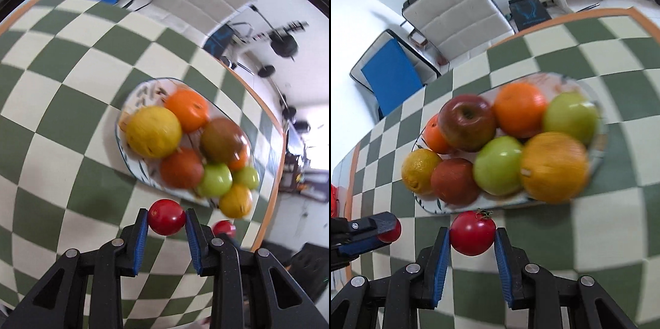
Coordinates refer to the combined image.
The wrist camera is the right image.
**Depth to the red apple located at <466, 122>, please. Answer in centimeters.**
Approximately 16.9 centimeters.

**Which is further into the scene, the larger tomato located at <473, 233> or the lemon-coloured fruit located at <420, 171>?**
It's the lemon-coloured fruit.

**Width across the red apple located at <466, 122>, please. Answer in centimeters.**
Approximately 5.7 centimeters.

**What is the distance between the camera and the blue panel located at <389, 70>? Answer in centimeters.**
About 76.2 centimeters.

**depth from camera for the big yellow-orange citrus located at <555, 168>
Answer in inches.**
Estimated at 4.6 inches.

